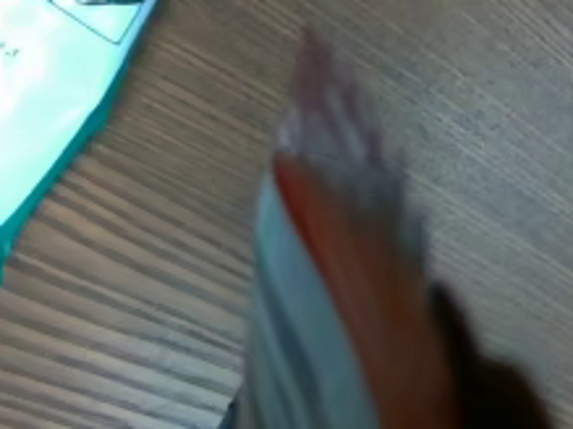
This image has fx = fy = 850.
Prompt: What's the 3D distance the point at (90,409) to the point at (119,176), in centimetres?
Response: About 8.2 cm

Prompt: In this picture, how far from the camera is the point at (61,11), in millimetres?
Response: About 193 mm

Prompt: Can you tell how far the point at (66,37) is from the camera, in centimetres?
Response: About 19.7 cm

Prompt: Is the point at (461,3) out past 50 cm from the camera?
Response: No

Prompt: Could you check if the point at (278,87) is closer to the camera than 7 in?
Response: No

